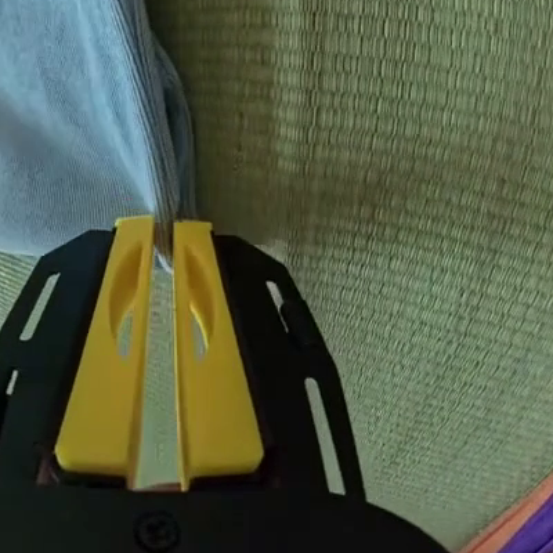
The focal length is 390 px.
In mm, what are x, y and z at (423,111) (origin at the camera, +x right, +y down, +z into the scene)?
(67, -68, 158)

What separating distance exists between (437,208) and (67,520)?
0.183m

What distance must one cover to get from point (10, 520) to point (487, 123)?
7.79 inches

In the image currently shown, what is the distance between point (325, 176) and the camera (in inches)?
7.21

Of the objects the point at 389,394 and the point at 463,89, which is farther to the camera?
the point at 389,394

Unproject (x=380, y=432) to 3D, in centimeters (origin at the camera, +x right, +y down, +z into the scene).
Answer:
(7.6, 10.5, 26.2)

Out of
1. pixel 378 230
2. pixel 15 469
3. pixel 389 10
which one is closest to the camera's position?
pixel 15 469

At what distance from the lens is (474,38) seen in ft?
0.447

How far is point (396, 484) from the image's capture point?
28.8 centimetres

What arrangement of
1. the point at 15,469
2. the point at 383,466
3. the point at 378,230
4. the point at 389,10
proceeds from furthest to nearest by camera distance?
the point at 383,466
the point at 378,230
the point at 389,10
the point at 15,469

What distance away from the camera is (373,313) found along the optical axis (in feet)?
0.711

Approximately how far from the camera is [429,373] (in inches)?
8.94

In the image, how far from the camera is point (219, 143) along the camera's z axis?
0.617 feet

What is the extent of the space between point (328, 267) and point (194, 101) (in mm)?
110

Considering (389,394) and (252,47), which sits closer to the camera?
(252,47)

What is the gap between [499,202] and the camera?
0.557 feet

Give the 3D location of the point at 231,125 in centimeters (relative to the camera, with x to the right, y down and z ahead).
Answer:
(-2.0, -7.4, 18.2)

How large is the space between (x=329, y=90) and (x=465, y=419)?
210 millimetres

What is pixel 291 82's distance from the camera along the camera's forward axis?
162 millimetres

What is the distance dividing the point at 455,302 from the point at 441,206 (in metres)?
0.052

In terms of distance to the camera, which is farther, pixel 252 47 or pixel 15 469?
pixel 252 47

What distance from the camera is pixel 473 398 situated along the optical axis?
8.94 inches
